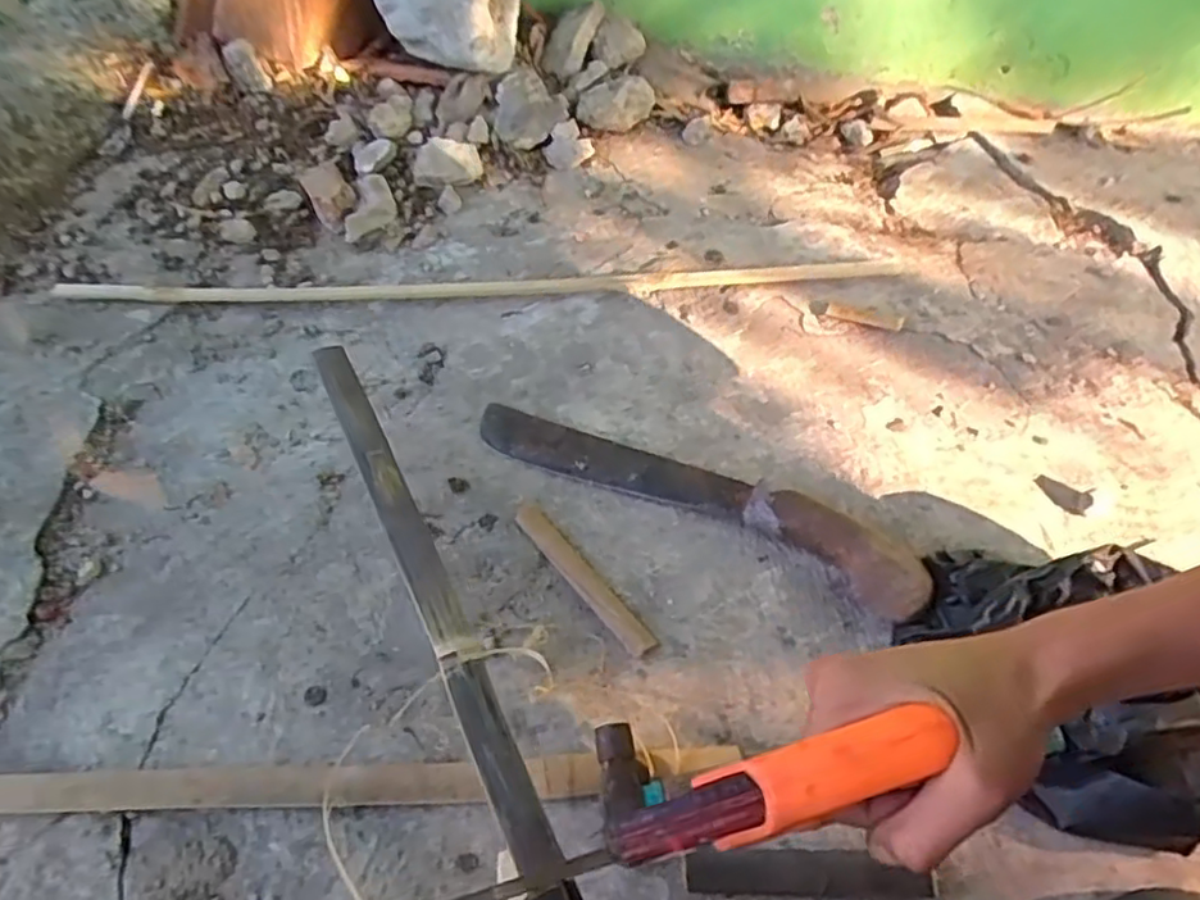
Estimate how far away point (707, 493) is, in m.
0.615
